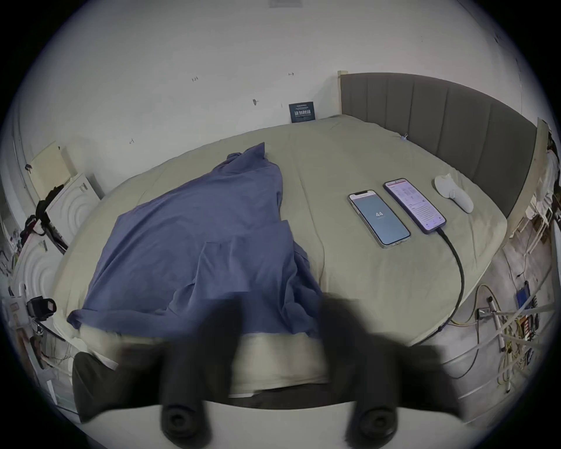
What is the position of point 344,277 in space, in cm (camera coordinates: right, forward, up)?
(9.2, 21.8, -7.5)

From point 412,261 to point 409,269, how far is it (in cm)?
1.8

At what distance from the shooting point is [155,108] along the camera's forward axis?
701mm

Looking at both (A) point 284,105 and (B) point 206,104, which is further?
(A) point 284,105

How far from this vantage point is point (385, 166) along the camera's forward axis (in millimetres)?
382

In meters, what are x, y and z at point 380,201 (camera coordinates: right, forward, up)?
(0.205, 0.298, 0.048)

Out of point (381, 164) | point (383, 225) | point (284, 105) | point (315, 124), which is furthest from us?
point (284, 105)

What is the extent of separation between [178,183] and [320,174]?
51.4cm

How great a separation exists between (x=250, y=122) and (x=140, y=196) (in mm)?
840

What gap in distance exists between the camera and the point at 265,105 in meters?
0.950

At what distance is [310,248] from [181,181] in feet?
1.823

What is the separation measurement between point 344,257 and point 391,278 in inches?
3.21

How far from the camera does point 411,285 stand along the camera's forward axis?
17.8cm

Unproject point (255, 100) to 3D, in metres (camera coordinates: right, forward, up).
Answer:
(-0.169, 0.911, 0.836)

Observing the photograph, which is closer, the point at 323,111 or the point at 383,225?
the point at 383,225

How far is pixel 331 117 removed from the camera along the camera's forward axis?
82.8cm

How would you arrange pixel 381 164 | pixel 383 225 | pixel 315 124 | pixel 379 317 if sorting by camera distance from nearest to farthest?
pixel 379 317 < pixel 383 225 < pixel 381 164 < pixel 315 124

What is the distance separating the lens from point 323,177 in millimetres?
397

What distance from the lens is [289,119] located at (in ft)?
3.476

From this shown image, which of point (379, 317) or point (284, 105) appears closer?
point (379, 317)

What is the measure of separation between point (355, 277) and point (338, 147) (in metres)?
0.459

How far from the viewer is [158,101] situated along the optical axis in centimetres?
67.8

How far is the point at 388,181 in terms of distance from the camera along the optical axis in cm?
33.8
